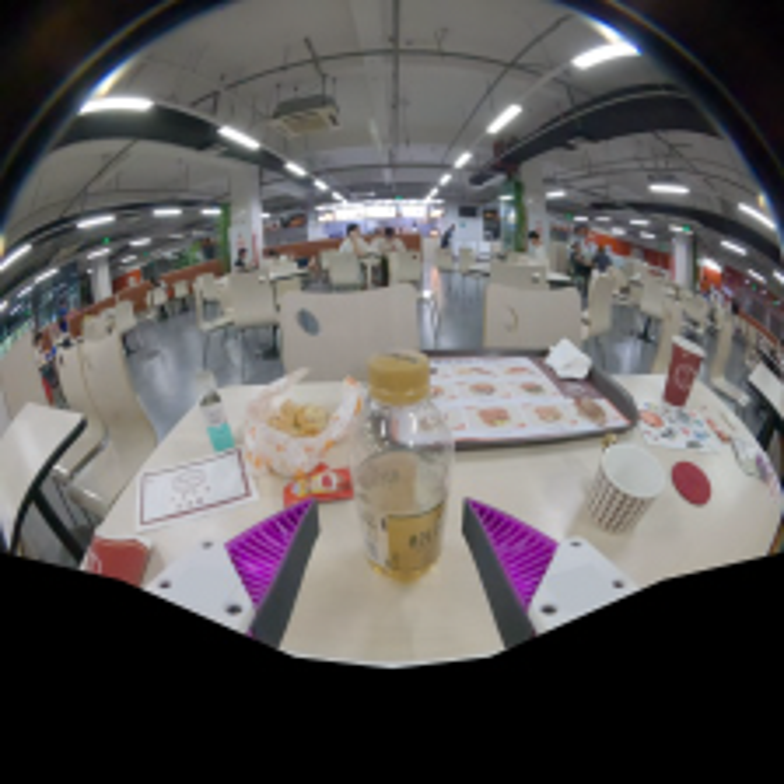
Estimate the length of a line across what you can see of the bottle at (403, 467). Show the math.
Actual size: about 4.6 cm
Edges: (363, 462), (450, 473)
Size in the image = sqrt((450 - 363)^2 + (473 - 462)^2) = 88 px
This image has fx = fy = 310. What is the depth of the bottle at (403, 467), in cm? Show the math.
Distance from the camera = focal length * actual size / size in the image = 310 * 4.6 / 88 = 16.2 cm
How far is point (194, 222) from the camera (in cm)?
517.1
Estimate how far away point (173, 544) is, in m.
0.219
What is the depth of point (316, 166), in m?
5.295
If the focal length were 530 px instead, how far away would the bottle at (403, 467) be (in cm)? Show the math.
Distance from the camera = focal length * actual size / size in the image = 530 * 4.6 / 88 = 27.7 cm
